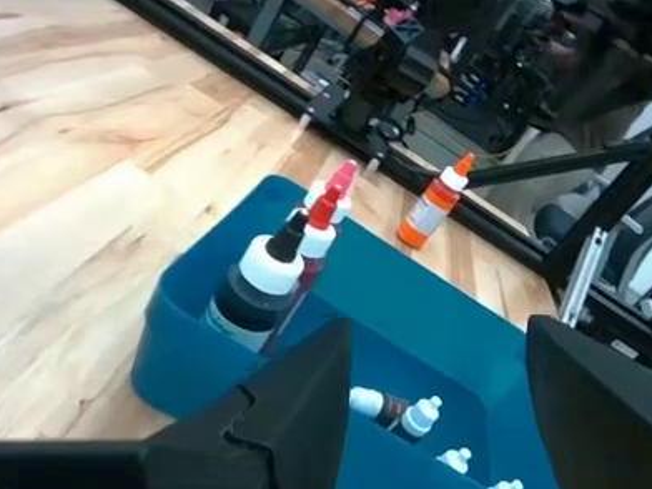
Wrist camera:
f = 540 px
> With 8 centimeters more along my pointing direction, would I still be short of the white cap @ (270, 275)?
yes
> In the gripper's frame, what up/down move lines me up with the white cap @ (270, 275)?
4.1 centimeters down
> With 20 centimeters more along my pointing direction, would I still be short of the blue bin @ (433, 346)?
yes
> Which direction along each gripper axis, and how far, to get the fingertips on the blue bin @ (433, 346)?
2.0 centimeters right, 16.9 centimeters down and 29.1 centimeters forward
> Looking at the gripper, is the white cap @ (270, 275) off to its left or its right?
left
